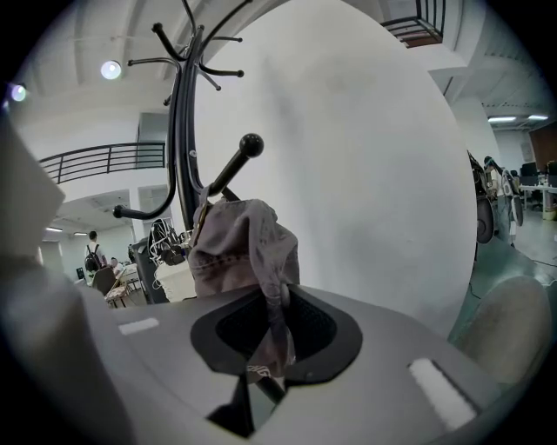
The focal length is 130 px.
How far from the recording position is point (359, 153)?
263 mm

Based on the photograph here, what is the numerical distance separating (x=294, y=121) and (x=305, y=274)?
19.87 inches

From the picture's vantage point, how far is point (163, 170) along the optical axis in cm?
271.5

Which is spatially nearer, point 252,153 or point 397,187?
point 252,153

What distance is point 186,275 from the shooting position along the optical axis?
0.740m

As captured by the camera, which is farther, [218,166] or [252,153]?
[218,166]

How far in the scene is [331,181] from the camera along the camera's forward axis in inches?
12.69

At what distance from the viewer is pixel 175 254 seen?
902mm

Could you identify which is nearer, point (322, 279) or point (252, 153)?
point (252, 153)

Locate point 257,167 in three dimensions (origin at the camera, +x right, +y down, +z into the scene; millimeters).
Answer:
(-93, -208, 486)

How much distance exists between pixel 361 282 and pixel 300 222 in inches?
9.83

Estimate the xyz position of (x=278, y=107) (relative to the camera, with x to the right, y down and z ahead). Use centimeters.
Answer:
(-1.0, -39.5, 37.2)

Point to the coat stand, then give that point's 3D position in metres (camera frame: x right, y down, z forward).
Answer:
[181,122], at (-0.170, -0.169, 0.160)

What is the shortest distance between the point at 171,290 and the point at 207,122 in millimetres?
1182

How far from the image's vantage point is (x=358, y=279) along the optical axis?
0.312m

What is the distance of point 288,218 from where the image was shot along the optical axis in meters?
0.435

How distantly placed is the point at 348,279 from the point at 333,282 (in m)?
0.049

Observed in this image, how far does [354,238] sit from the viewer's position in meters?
0.307
